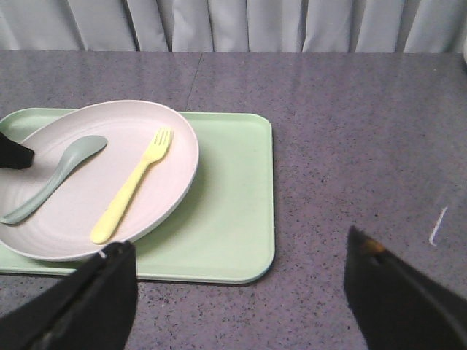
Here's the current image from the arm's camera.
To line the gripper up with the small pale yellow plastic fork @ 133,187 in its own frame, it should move 0.116m left and 0.095m down.
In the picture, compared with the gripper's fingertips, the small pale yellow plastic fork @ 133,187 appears higher.
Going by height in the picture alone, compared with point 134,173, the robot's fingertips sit lower.
